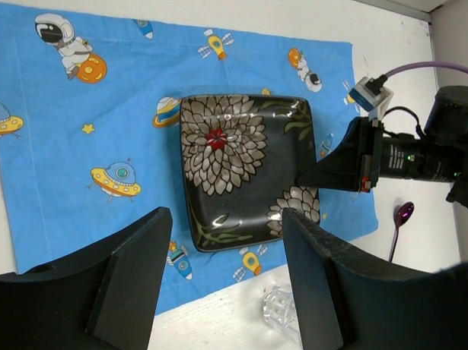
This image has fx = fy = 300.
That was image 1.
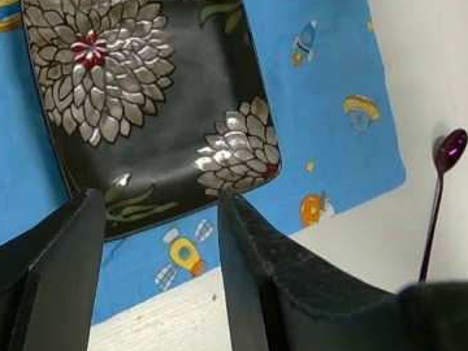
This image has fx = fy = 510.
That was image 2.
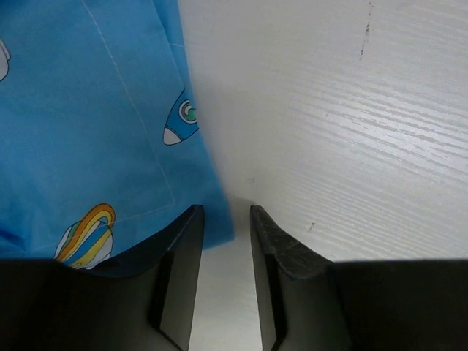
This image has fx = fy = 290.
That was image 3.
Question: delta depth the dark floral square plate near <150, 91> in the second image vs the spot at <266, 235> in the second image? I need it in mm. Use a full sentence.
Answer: The range offset of the dark floral square plate near <150, 91> in the second image beyond the spot at <266, 235> in the second image is 290 millimetres.

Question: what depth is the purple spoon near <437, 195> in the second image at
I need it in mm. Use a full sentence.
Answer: From the look of it, the purple spoon near <437, 195> in the second image is 623 millimetres from the camera.

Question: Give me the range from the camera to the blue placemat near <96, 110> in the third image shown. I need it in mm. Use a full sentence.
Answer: The range from the camera to the blue placemat near <96, 110> in the third image shown is 143 millimetres.

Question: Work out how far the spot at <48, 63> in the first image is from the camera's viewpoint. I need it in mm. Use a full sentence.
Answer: Seen from the camera, the spot at <48, 63> in the first image lies at a depth of 318 millimetres.

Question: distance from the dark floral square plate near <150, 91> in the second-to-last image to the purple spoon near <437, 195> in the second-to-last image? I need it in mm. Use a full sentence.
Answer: Taking depth into account, the dark floral square plate near <150, 91> in the second-to-last image and the purple spoon near <437, 195> in the second-to-last image are 388 millimetres apart.

